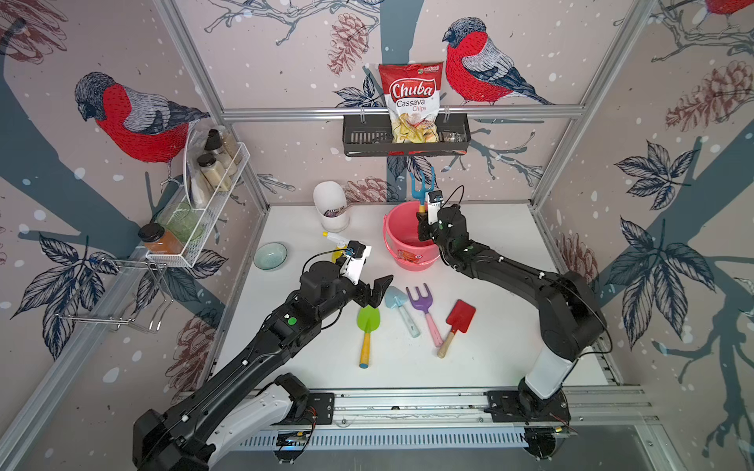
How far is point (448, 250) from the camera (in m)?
0.70
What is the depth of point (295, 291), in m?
0.56
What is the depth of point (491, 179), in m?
1.22
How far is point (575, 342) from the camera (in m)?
0.47
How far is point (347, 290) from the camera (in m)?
0.62
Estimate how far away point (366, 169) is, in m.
1.17
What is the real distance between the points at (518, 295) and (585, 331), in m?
0.12
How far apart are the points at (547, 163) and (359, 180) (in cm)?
75.9
